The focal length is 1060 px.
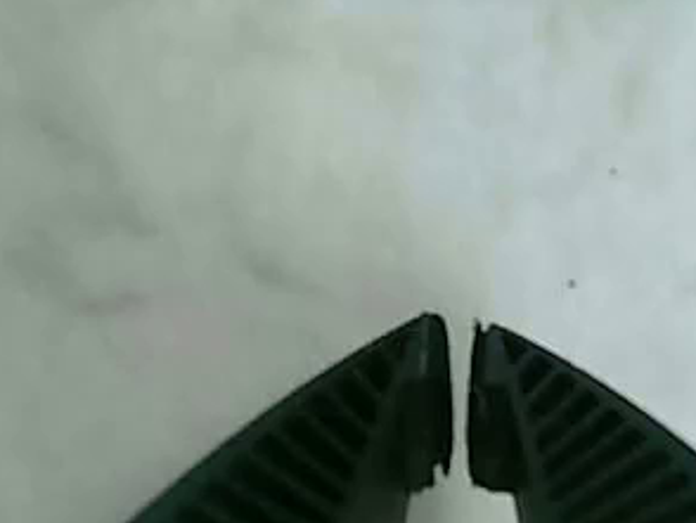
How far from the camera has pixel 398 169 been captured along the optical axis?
6.00 inches

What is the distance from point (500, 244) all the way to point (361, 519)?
0.182 feet

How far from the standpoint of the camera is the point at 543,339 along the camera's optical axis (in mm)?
149

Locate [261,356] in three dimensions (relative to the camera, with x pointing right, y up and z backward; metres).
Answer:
(-0.012, -0.013, -0.153)

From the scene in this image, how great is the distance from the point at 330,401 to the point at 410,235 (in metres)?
0.038

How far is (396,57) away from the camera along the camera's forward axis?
0.501 feet

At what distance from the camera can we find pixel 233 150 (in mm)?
155

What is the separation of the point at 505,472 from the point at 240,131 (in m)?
0.063

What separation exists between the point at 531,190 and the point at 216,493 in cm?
6.6

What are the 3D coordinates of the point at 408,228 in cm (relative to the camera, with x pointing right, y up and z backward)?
(0.8, 0.5, -15.2)

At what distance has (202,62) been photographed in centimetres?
15.6

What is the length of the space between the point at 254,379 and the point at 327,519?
0.052 meters

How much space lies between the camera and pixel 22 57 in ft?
0.522

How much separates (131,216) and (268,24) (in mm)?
33

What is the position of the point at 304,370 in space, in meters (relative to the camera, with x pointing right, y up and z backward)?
(-0.006, -0.015, -0.153)

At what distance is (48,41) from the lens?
0.521ft

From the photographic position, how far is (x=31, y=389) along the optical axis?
6.19 inches

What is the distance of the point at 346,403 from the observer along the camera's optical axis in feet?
0.397
